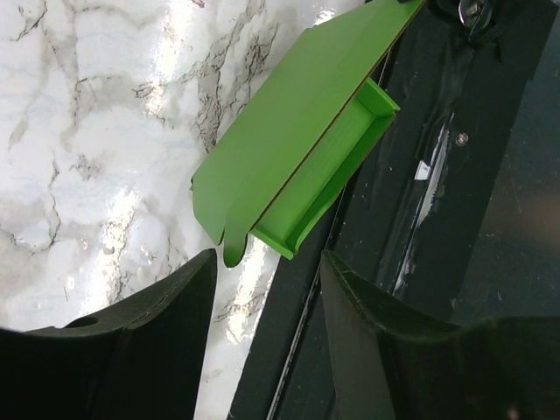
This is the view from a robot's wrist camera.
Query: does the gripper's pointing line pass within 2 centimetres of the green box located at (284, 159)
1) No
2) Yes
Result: 1
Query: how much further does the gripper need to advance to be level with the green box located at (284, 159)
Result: 1.7 centimetres
